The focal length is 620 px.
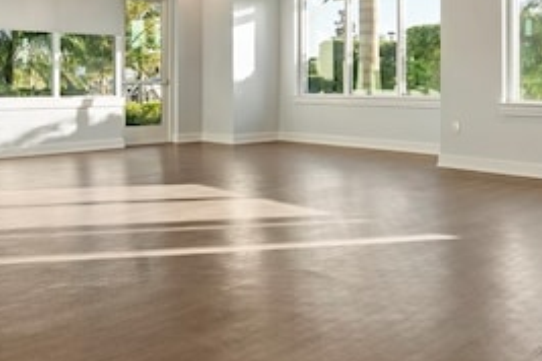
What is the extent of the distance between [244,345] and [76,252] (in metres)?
1.87

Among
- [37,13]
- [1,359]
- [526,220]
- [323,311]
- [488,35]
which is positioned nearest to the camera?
[1,359]

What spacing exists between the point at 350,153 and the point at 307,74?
2.43 meters

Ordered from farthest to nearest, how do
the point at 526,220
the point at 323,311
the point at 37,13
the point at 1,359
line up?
the point at 37,13
the point at 526,220
the point at 323,311
the point at 1,359

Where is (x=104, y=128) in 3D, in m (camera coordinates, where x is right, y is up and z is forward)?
(-2.86, 0.92, 10.68)

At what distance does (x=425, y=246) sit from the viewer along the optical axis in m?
4.15

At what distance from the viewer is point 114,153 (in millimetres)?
10095

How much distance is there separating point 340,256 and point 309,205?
5.59ft

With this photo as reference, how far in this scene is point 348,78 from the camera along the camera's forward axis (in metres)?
10.9

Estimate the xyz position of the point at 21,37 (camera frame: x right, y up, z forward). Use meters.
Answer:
(-3.90, 2.25, 9.58)

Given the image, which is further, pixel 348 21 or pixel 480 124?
pixel 348 21

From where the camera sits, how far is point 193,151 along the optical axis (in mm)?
10312

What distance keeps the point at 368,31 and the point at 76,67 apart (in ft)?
16.4

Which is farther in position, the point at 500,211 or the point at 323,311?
the point at 500,211

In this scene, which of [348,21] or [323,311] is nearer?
[323,311]

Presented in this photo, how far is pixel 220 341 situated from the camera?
8.63 feet

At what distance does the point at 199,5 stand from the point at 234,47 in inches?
49.5

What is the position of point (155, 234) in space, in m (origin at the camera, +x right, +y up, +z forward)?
(-0.83, -0.37, 4.55)

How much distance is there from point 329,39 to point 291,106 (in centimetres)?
150

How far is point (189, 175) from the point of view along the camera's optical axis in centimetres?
749

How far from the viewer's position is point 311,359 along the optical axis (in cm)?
245

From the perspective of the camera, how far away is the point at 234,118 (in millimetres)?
11324

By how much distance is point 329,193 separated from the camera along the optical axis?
6.22 metres
